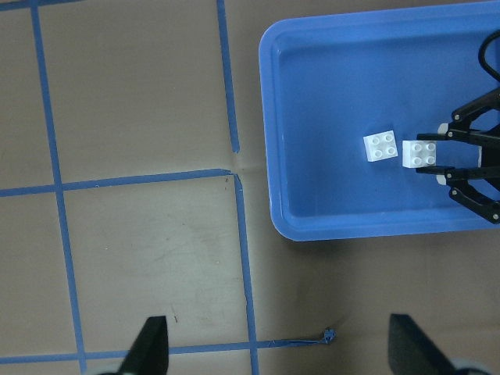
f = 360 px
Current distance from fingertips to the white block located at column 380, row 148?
I estimate 0.335m.
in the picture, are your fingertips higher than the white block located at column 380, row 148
No.
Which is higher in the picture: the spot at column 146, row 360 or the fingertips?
In the picture, the fingertips appear higher than the spot at column 146, row 360.
